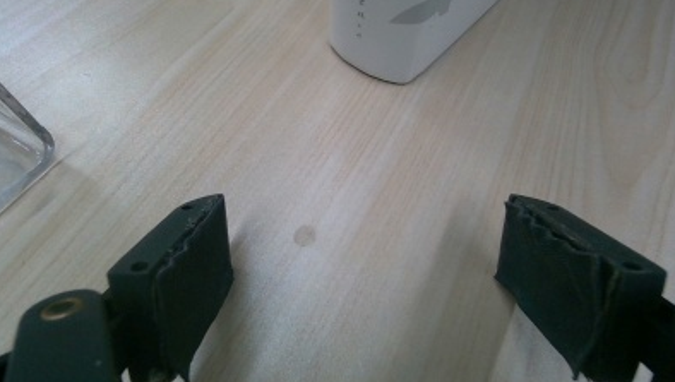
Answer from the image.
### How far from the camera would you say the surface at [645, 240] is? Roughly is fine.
0.11 meters

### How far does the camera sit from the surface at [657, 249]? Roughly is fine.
0.11 meters

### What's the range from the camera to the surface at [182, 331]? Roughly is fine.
0.07 meters

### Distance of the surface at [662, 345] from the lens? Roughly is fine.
0.06 meters

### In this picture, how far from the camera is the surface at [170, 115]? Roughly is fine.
0.13 meters

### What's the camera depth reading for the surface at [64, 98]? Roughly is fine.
0.13 meters

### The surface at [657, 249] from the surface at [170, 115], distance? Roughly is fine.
0.16 meters

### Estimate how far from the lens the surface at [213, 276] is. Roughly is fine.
0.08 meters

